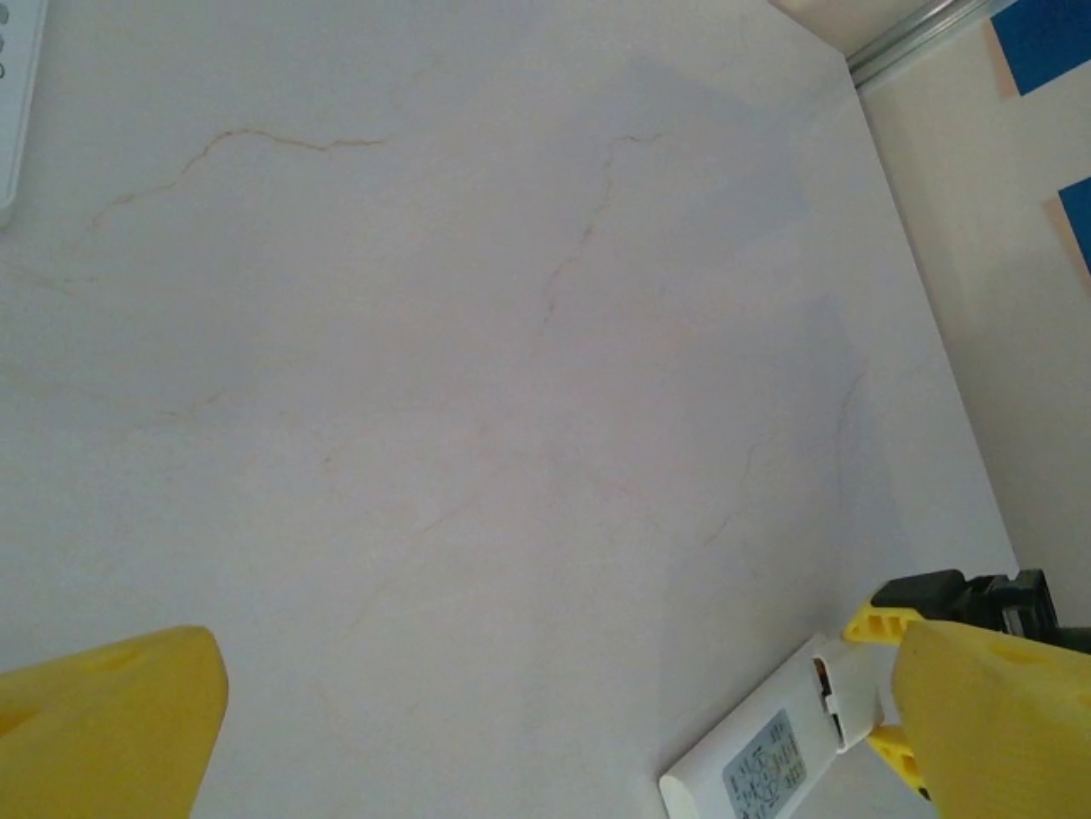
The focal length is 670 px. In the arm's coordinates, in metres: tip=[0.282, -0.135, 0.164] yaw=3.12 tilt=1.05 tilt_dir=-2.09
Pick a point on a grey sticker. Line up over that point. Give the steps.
Grey sticker: pixel (762, 777)
Where the gripper would land: (237, 685)
Gap right in the image ≈ 0.235 m
Gap up in the image ≈ -0.037 m
Image right, in the arm's axes = (cos(yaw), sin(yaw)) = (cos(3.12), sin(3.12)) = (-1.000, 0.022)
Image up, in the arm's axes = (-sin(yaw), cos(yaw)) = (-0.022, -1.000)
Move = gap right × image right + gap up × image up = 0.235 × (-1.000, 0.022) + (-0.037) × (-0.022, -1.000) = (-0.234, 0.042) m
New position = tip + move = (0.282, -0.135) + (-0.234, 0.042) = (0.048, -0.093) m
Length of the move = √((-0.234)² + 0.042²) = 0.238 m
Lined up to begin with (within 0.02 m)? 0.238 ≥ 0.02, so no
